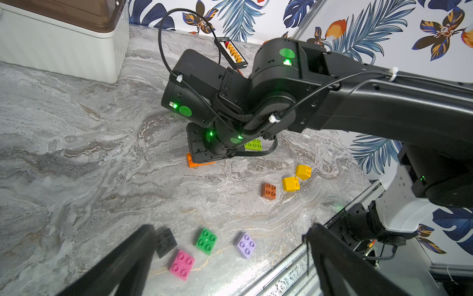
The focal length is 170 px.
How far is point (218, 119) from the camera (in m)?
0.210
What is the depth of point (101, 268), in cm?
6.2
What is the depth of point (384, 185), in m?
0.661
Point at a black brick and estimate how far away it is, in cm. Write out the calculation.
Location: (165, 242)
Edge pixels: (159, 233), (168, 251)
Size in pixels = sqrt((168 - 159)**2 + (251 - 233)**2) = 20 px
Actual size ~ 3.3 cm
Depth = focal length * actual size / size in pixels = 170 * 3.3 / 20 = 28.1 cm
